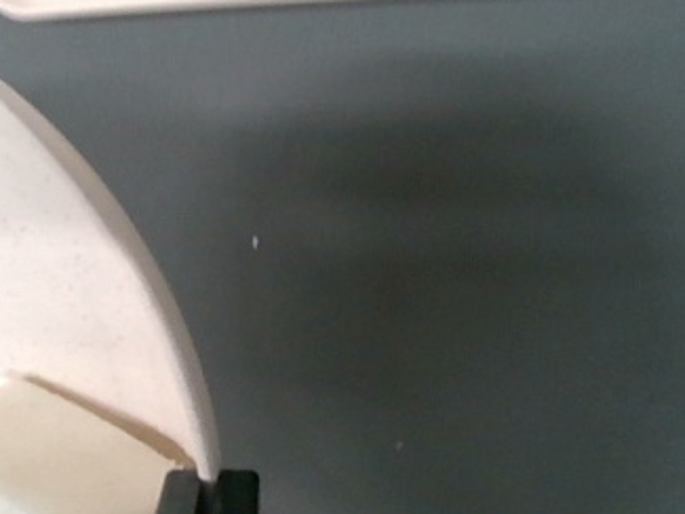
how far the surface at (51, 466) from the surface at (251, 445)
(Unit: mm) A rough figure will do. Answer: The distance is about 208 millimetres.
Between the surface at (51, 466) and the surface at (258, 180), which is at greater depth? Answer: Probably the surface at (258, 180).
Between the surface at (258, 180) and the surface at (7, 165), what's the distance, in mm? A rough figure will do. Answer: My estimate is 167 millimetres.
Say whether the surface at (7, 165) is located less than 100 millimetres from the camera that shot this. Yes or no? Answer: no
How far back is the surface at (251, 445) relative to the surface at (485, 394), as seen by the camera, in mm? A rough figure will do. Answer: 60 millimetres behind.
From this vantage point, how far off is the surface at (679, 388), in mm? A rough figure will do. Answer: The depth is 278 millimetres.
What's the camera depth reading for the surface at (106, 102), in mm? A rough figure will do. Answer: Its depth is about 343 millimetres.
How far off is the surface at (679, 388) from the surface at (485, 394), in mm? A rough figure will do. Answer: Somewhere around 65 millimetres.
